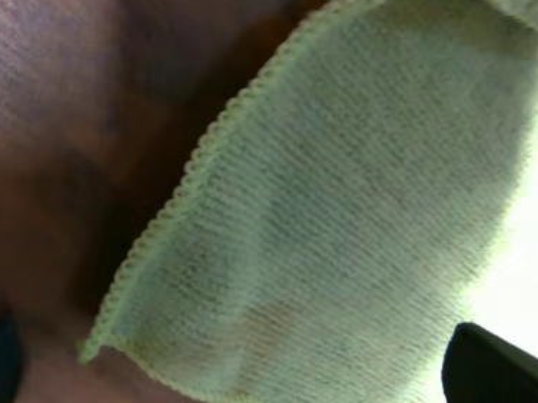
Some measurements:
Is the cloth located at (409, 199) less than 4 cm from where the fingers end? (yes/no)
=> no
